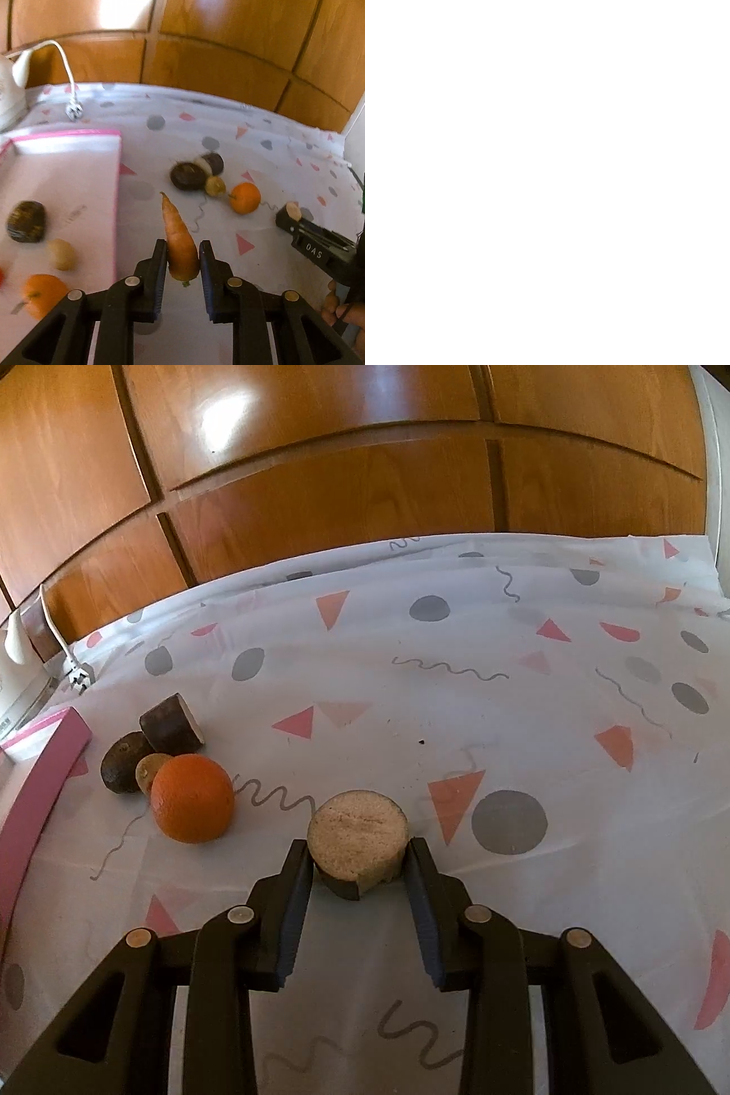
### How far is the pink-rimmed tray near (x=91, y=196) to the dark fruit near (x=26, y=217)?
7.6 cm

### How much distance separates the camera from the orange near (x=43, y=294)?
8.3 cm

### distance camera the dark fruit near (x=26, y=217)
12.5 cm

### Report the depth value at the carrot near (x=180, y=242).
10.7 cm

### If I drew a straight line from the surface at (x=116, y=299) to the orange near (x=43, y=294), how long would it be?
7.6 cm

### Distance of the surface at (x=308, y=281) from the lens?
16.9 cm

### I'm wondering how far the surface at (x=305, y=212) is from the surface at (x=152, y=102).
35.9 cm

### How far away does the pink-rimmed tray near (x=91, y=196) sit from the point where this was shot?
18.6 cm

